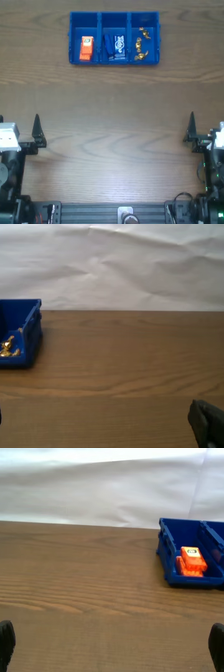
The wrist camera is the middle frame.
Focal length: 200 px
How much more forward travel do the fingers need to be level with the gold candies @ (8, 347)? Around 225 mm
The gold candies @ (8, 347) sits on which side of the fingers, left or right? Left
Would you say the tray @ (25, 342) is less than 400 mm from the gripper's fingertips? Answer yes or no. Yes
